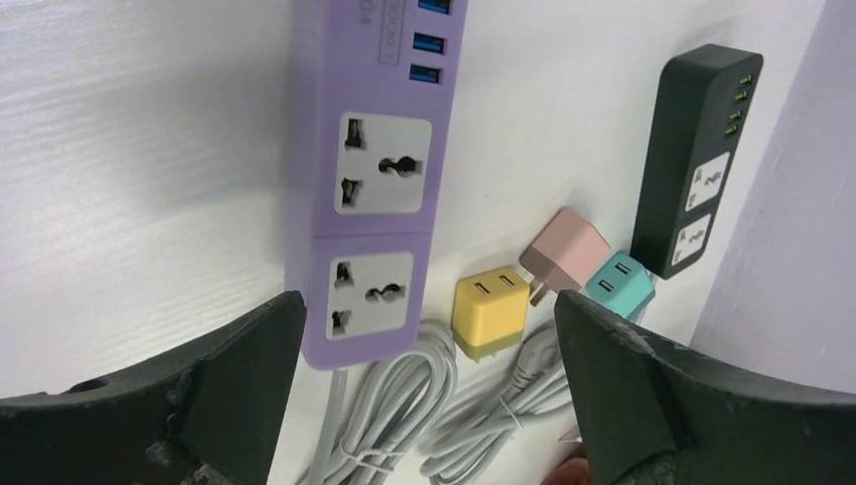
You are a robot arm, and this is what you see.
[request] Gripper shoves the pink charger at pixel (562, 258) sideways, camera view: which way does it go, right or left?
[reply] right
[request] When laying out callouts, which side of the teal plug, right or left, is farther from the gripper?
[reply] right
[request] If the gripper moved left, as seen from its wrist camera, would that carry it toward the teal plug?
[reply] no
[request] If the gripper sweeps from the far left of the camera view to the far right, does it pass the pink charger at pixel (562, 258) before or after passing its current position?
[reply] after
